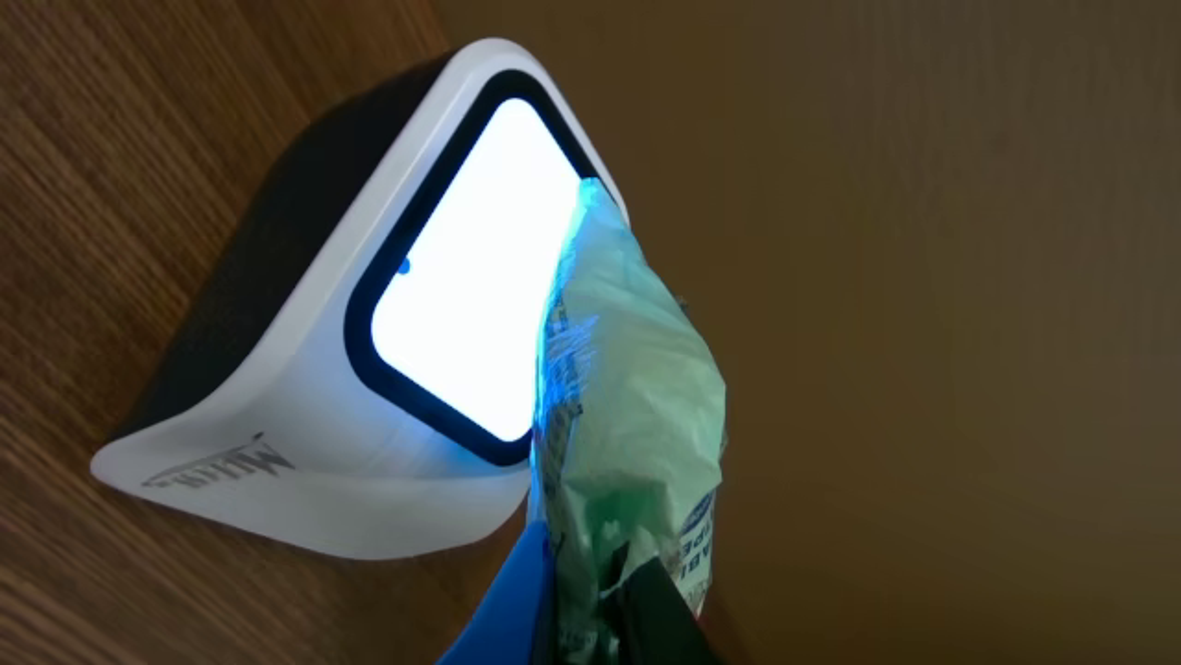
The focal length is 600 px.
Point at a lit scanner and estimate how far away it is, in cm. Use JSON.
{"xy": [434, 324], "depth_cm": 13.4}
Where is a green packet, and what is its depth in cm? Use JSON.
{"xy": [628, 407], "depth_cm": 8.8}
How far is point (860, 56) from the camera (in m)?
0.221
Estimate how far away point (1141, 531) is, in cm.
31.9
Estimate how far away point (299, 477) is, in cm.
12.5
